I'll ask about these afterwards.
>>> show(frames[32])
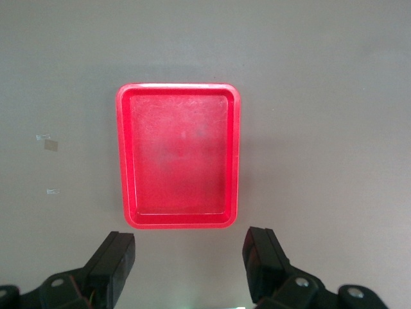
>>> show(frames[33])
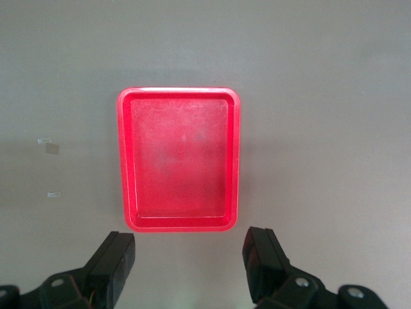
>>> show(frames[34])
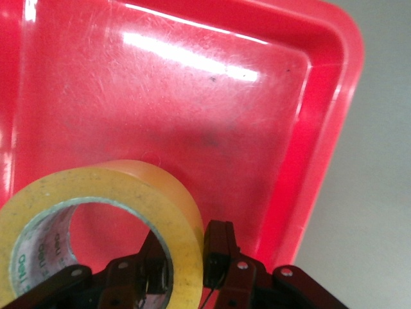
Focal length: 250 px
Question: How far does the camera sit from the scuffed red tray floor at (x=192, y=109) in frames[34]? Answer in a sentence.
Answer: The image puts the scuffed red tray floor at (x=192, y=109) in frames[34] at a depth of 19.8 cm.

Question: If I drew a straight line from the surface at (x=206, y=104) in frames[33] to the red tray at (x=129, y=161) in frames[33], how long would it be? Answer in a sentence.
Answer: As the crow flies, the surface at (x=206, y=104) in frames[33] to the red tray at (x=129, y=161) in frames[33] is 21.7 cm.

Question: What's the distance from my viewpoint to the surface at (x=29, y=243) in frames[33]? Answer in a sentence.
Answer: The distance between the lens and the surface at (x=29, y=243) in frames[33] is 61.7 cm.

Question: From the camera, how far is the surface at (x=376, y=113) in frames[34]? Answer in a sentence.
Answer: The surface at (x=376, y=113) in frames[34] appears at a camera distance of 20.6 cm.

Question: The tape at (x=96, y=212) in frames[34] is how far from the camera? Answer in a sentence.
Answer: The distance from the camera to the tape at (x=96, y=212) in frames[34] is 21.4 cm.

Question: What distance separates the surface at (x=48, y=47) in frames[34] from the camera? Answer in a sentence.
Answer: The surface at (x=48, y=47) in frames[34] lies at roughly 18.3 cm from the camera.

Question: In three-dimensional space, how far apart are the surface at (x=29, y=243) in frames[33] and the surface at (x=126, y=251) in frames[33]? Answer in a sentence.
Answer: The real-world distance between the surface at (x=29, y=243) in frames[33] and the surface at (x=126, y=251) in frames[33] is approximately 59.8 cm.

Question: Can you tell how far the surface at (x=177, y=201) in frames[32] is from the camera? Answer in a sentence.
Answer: The camera is separated from the surface at (x=177, y=201) in frames[32] by 60.2 cm.

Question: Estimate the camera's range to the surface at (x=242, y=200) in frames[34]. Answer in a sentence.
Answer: Along the camera's viewing axis, the surface at (x=242, y=200) in frames[34] is 21.7 cm out.

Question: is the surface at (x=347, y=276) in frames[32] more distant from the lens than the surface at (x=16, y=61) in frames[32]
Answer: Yes.

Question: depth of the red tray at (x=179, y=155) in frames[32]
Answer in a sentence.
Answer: The image puts the red tray at (x=179, y=155) in frames[32] at a depth of 57.8 cm.

